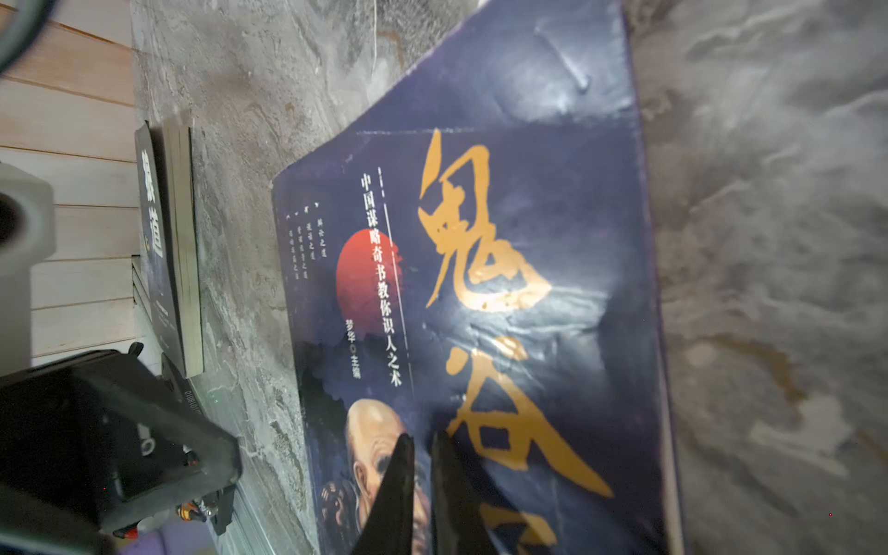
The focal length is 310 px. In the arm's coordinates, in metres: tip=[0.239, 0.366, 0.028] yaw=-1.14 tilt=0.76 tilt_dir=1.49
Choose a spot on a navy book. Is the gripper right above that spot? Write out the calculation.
Navy book: pixel (464, 220)
Spot straight below the gripper: (433, 448)
Offset right in the picture ~ 0.009 m
Offset up in the picture ~ 0.065 m
Picture right, in the arm's axes = (cos(yaw), sin(yaw)) = (cos(-1.14), sin(-1.14)) = (0.418, -0.909)
Picture up, in the arm's axes = (-sin(yaw), cos(yaw)) = (0.909, 0.418)
Move = offset right * picture right + offset up * picture up = 0.009 * (0.418, -0.909) + 0.065 * (0.909, 0.418) = (0.063, 0.019) m
Target = tip + move = (0.239, 0.366) + (0.063, 0.019) = (0.302, 0.385) m
Length of the move = sqrt(0.063**2 + 0.019**2) = 0.066 m
Lined up (within 0.02 m)? 0.066 >= 0.02, so no
